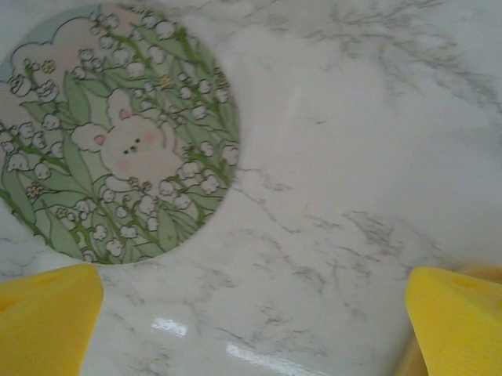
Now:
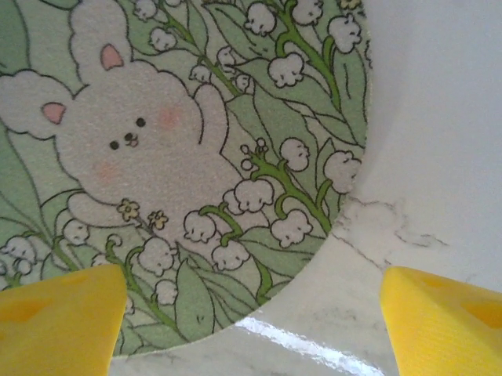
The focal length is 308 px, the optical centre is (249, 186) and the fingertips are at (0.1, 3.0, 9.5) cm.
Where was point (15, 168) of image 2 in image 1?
[81, 167]
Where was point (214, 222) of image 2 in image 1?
[173, 184]
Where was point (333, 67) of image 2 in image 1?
[219, 109]
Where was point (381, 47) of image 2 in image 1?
[239, 98]
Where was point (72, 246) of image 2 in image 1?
[106, 203]
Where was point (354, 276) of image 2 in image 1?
[247, 209]
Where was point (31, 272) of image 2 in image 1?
[87, 218]
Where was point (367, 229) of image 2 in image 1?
[249, 183]
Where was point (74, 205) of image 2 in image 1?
[108, 182]
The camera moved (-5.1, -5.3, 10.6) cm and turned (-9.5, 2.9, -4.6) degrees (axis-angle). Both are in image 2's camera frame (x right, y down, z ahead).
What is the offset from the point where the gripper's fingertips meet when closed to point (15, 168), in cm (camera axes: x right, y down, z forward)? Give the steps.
Same point in image 1: (81, 167)
Lens distortion: small
Without the rotation = (81, 167) rotated by (9.5, -2.9, 4.6) degrees = (59, 98)
Parallax in y = 98 - 168 = -70 px
Pixels from centre = 98 - 186 = -88 px
Depth = (focal length * move down - pixels from centre * move ahead) / parallax = (308 * (-5.3) - (-88) * 10.6) / (-70) = (-1632.4 - (-932.8)) / (-70) = -699.6 / (-70) = 10.0 cm
Right of the camera = (x - centre x) * depth / focal length = (15 - 249) * 10.0 / 308 = -7.6 cm
Down from the camera = (y - centre y) * depth / focal length = (168 - 186) * 10.0 / 308 = -0.6 cm
Offset = (right, down, depth) - fingertips = (-7.6, -0.6, 10.0) - (0.1, 3.0, 9.5) = (-7.7, -3.6, 0.5) cm
Between the fingers? no
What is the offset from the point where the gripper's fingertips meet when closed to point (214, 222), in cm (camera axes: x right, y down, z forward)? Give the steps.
Same point in image 1: (173, 184)
Lens distortion: small
Without the rotation = (173, 184) rotated by (9.5, -2.9, 4.6) degrees = (157, 125)
Parallax in y = 125 - 222 = -97 px
Pixels from centre = 125 - 186 = -61 px
Depth = (focal length * move down - pixels from centre * move ahead) / parallax = (308 * (-5.3) - (-61) * 10.6) / (-97) = (-1632.4 - (-646.6)) / (-97) = -985.8 / (-97) = 10.2 cm
Right of the camera = (x - centre x) * depth / focal length = (214 - 249) * 10.2 / 308 = -1.2 cm
Down from the camera = (y - centre y) * depth / focal length = (222 - 186) * 10.2 / 308 = 1.2 cm
Offset = (right, down, depth) - fingertips = (-1.2, 1.2, 10.2) - (0.1, 3.0, 9.5) = (-1.3, -1.8, 0.7) cm
Between the fingers? maybe
